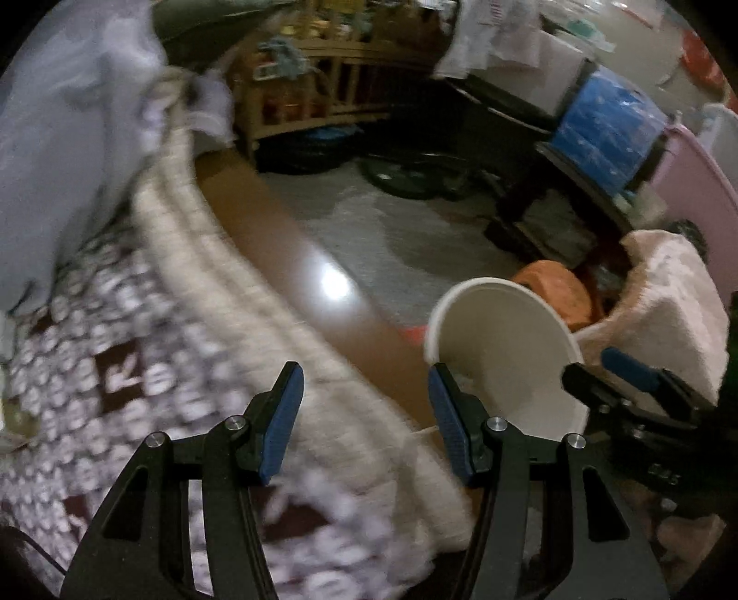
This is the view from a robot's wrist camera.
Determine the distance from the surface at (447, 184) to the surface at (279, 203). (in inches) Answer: 40.3
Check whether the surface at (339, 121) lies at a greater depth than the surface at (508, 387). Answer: Yes.
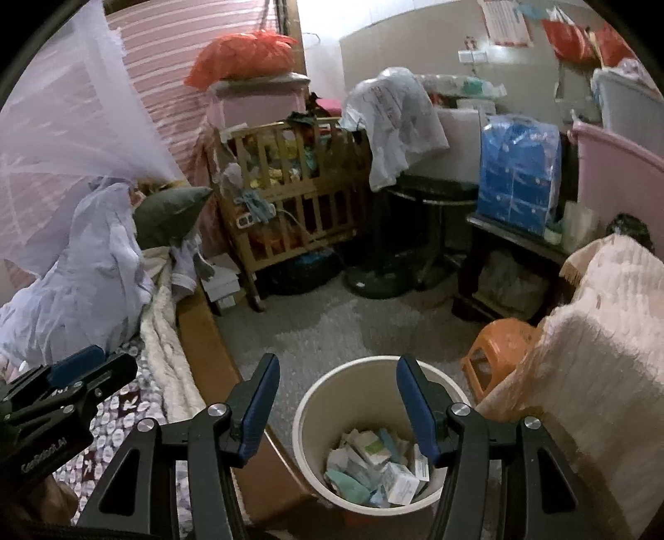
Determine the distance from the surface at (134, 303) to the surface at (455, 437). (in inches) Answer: 19.0
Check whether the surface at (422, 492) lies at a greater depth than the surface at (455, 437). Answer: Yes.
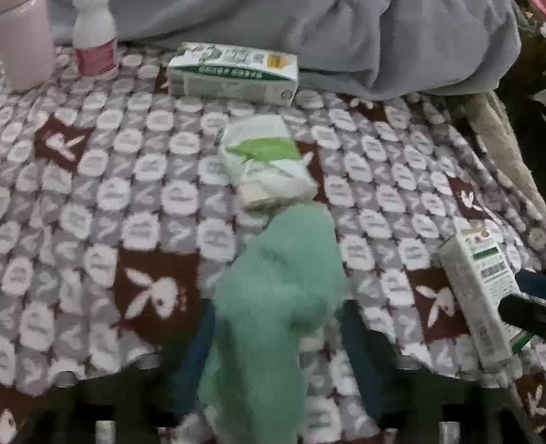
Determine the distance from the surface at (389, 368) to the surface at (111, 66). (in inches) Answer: 13.7
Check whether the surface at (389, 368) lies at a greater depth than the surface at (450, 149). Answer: No.
